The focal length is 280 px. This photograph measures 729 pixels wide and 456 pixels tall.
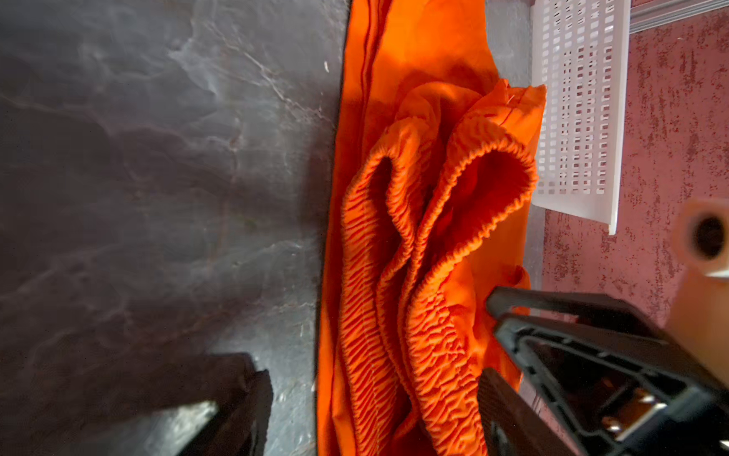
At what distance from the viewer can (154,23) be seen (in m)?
0.072

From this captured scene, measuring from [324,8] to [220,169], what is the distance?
7.6 centimetres

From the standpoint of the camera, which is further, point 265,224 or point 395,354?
point 395,354

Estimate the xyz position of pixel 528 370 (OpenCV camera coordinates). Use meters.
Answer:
(0.091, 0.074, 0.154)

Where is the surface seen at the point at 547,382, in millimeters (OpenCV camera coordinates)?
(100, 79, 151)

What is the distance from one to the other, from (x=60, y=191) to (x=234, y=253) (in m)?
0.040

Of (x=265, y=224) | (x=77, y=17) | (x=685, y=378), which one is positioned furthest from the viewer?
(x=685, y=378)

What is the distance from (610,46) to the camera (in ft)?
1.046

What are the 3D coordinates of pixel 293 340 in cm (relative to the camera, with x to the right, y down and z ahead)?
(-2.7, 4.0, 10.9)

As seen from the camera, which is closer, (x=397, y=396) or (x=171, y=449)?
(x=171, y=449)

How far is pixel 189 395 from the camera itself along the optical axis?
0.082m

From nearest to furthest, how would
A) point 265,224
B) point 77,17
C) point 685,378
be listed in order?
point 77,17
point 265,224
point 685,378

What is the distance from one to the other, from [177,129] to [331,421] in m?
0.118

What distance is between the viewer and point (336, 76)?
11.9 cm

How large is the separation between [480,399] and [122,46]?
13.6 cm

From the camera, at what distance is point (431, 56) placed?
15.3cm

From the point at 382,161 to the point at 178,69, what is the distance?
0.069m

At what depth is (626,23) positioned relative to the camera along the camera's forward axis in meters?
0.300

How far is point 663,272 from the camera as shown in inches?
19.90

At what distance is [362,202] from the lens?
110mm

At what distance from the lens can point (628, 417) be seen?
132 mm

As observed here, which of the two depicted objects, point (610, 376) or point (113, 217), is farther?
point (610, 376)

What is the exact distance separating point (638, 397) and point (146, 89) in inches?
8.69
